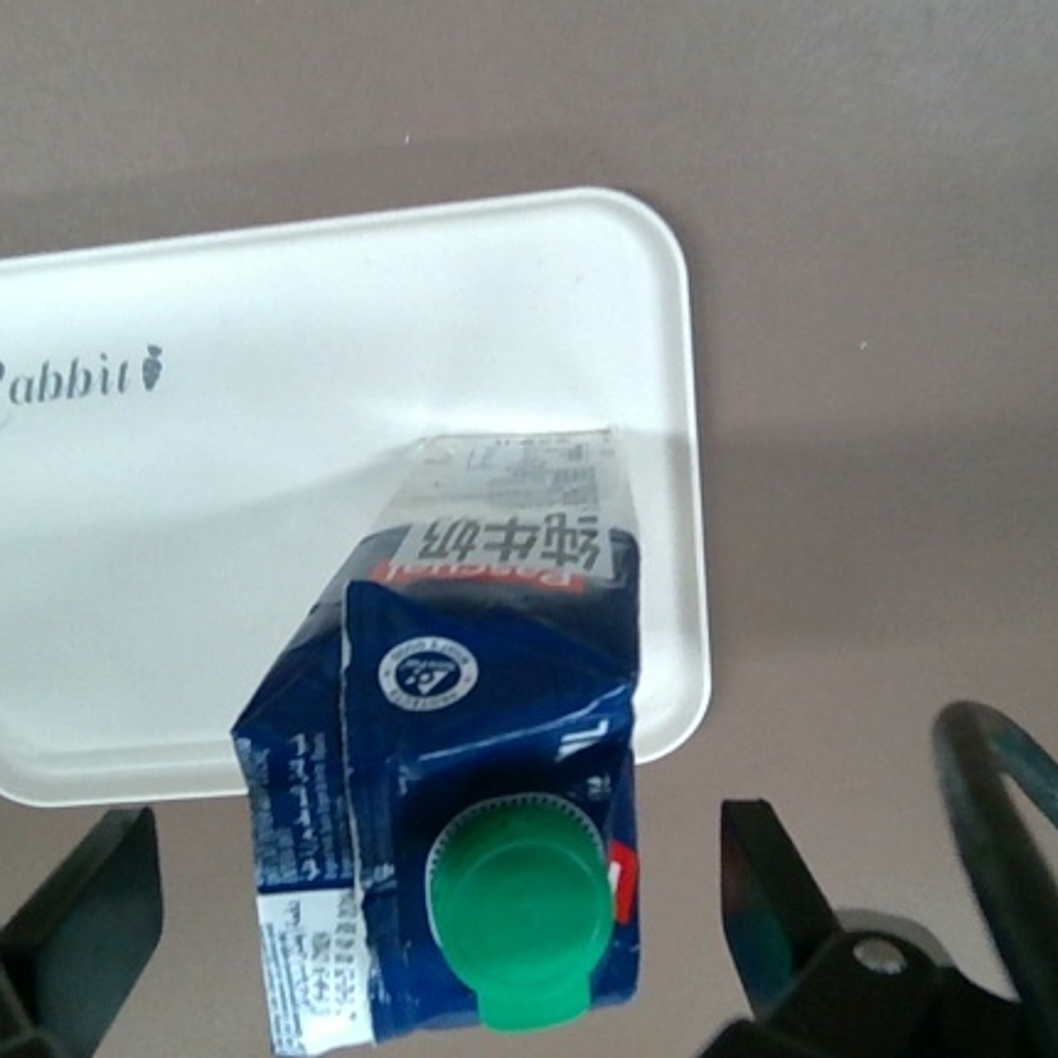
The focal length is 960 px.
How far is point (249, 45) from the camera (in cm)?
31.4
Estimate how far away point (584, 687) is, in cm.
16.5
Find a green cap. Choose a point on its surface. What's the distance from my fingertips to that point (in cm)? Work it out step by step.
Where the fingertips would meet: at (440, 818), depth ≈ 16.4 cm
Green cap: at (522, 891), depth ≈ 15.2 cm
Ahead = object depth − fingertip depth = 15.2 − 16.4 = -1.2 cm
Right of the fingertips ≈ 1.4 cm
Down from the fingertips ≈ 0.8 cm
Distance = √(ahead² + right² + down²) = √((-1.2)² + 1.4² + 0.8²) = 2.0 cm
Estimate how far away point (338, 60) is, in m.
0.314
